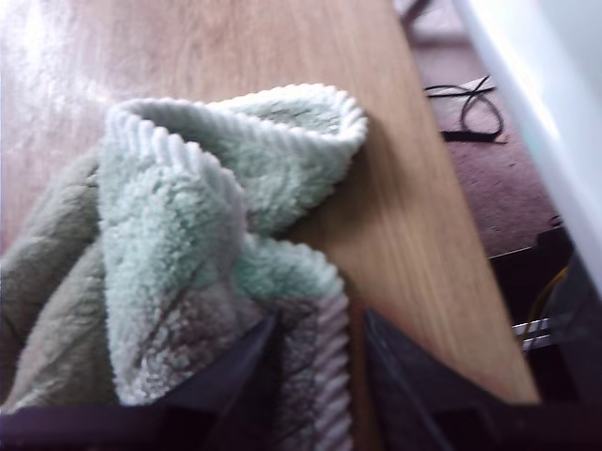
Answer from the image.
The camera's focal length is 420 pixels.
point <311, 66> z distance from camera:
18.3 cm
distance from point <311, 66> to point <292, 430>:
14.2 cm
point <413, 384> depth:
8.6 cm
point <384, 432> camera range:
10.6 cm
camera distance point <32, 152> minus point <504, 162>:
-84.6 cm
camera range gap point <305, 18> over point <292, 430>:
7.9 cm
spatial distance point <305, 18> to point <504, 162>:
99.2 cm
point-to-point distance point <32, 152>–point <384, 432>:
20.7 cm
